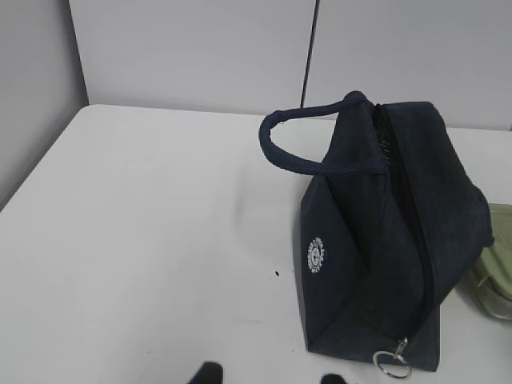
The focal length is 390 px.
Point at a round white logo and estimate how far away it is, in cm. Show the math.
Position in the image: (315, 252)
Endpoints: (316, 238), (316, 272)
Apparent size = 272 - 238 = 34 px
Actual size: about 3.8 cm
Depth = focal length * actual size / apparent size = 390 * 3.8 / 34 = 43.6 cm
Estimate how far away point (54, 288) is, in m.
0.464
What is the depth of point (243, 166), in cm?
61.5
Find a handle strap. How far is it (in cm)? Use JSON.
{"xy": [372, 166], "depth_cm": 34.4}
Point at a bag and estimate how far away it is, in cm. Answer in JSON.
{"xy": [395, 220], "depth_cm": 32.7}
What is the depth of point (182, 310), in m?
0.448
